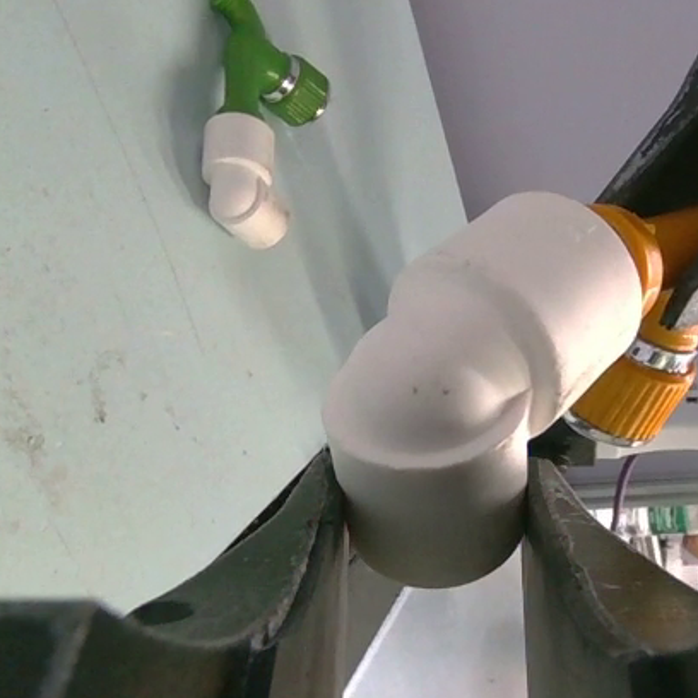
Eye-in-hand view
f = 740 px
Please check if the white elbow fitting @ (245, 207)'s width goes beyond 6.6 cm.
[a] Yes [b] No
[b] No
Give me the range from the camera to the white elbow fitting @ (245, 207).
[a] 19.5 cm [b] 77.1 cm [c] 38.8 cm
[c] 38.8 cm
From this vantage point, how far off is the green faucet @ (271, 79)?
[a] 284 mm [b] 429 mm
[b] 429 mm
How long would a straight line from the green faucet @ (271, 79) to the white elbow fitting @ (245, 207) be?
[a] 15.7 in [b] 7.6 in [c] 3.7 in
[c] 3.7 in
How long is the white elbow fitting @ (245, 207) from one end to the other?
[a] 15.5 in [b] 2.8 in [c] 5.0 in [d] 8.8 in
[b] 2.8 in
